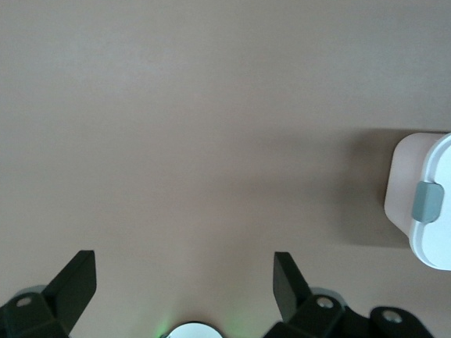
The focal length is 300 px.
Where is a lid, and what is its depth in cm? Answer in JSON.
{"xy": [431, 229], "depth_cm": 48.4}
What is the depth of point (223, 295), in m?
0.694
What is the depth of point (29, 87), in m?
0.619
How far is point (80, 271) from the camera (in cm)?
13.3
